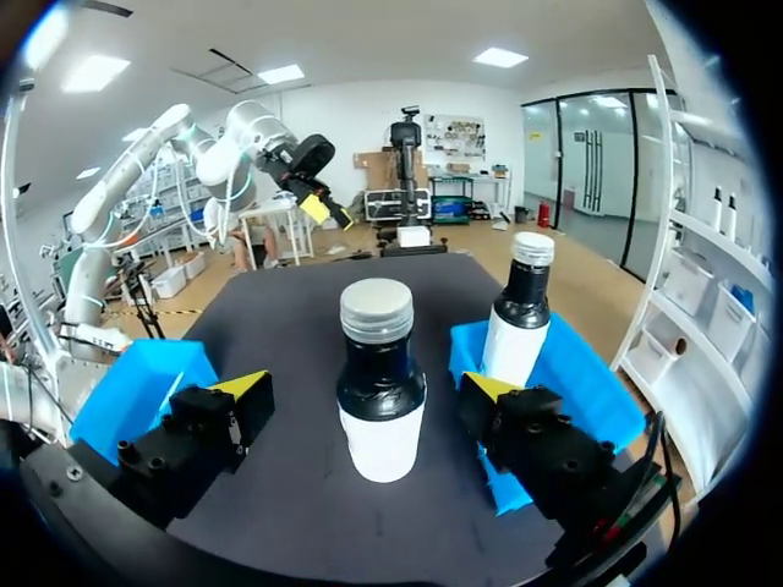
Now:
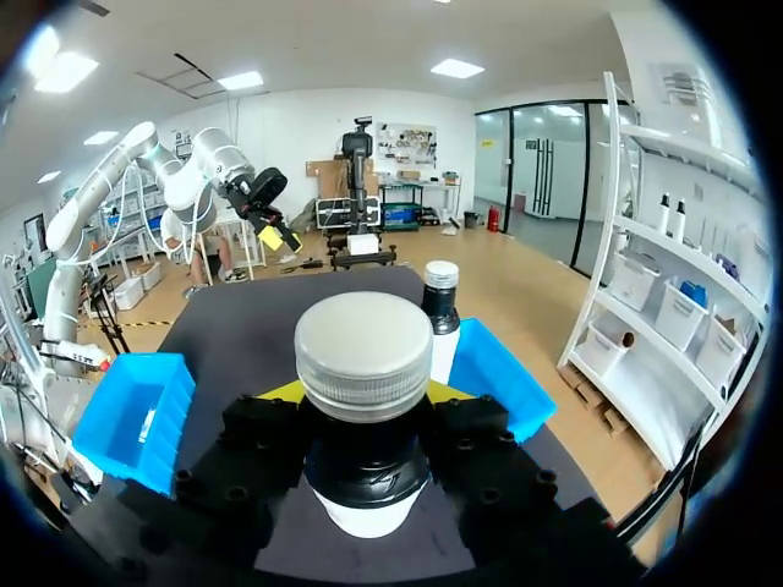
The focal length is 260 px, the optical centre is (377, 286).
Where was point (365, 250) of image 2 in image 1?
[415, 242]
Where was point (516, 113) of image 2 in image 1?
[563, 104]
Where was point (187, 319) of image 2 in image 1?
[219, 306]
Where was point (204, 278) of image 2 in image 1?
[249, 267]
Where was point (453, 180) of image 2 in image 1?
[502, 173]
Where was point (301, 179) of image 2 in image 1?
[349, 170]
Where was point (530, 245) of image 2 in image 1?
[581, 242]
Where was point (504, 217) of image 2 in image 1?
[555, 212]
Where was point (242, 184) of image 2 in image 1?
[283, 153]
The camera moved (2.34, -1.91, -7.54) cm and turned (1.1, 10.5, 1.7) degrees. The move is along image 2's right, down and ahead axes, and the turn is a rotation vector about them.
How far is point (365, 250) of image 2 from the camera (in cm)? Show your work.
Match in image 1: (415, 242)
Lens distortion: small
Corrected for the turn = (415, 242) rotated by (-1.1, -10.5, -1.7) degrees = (366, 247)
Shift in y = 247 - 250 = -3 px, too small to triangulate
Depth by eye ≈ 263.6 cm
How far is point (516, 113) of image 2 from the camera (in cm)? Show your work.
Match in image 1: (563, 104)
Lens distortion: too large to triangulate
Depth by eye ≈ 303.2 cm
